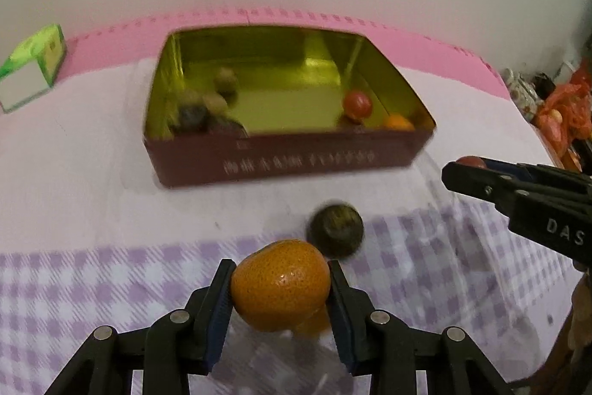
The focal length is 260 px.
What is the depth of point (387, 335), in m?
0.07
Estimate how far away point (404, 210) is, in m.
0.21
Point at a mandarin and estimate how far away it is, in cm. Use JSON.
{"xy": [280, 285], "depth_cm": 9.3}
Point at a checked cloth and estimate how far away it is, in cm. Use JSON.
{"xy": [63, 294], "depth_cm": 13.6}
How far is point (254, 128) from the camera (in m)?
0.23
